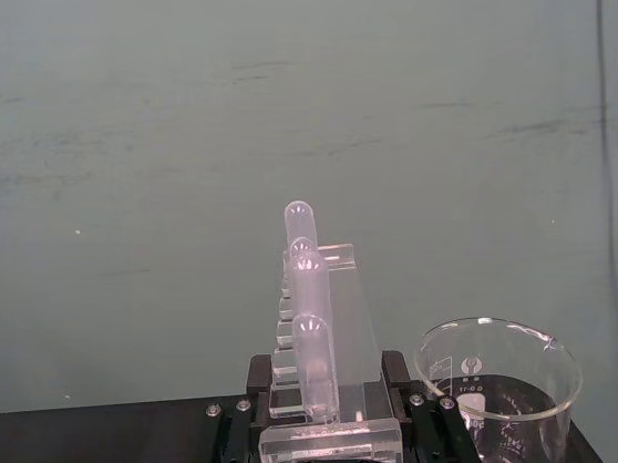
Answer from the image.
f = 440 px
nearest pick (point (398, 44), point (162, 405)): point (162, 405)
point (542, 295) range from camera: 80.1 cm
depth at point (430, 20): 61.1 cm
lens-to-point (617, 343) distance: 85.1 cm
